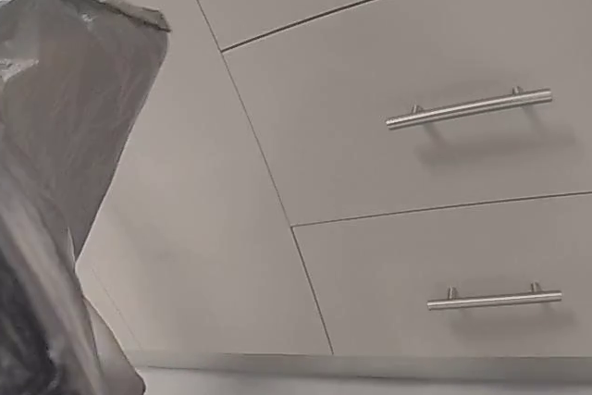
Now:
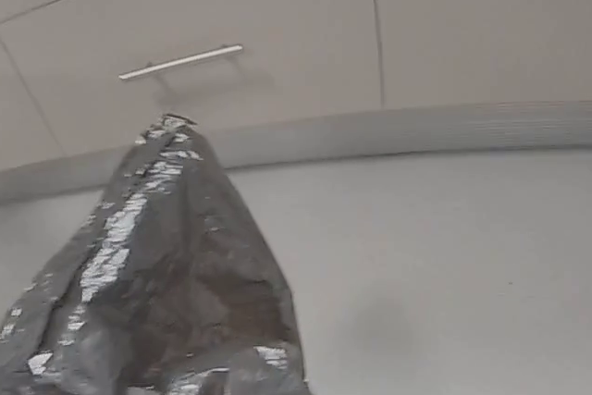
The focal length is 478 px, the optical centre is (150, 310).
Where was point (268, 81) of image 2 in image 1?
[571, 321]
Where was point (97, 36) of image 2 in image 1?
[406, 257]
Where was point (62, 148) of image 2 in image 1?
[333, 347]
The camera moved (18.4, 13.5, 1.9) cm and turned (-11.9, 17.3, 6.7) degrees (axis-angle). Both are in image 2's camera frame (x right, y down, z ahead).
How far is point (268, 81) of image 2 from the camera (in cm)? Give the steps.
Same point in image 1: (571, 321)
Lens distortion: too large to triangulate
Depth by eye ≈ 53.4 cm
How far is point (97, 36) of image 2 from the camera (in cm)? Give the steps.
Same point in image 1: (406, 257)
Lens distortion: too large to triangulate
Depth by eye ≈ 53.5 cm
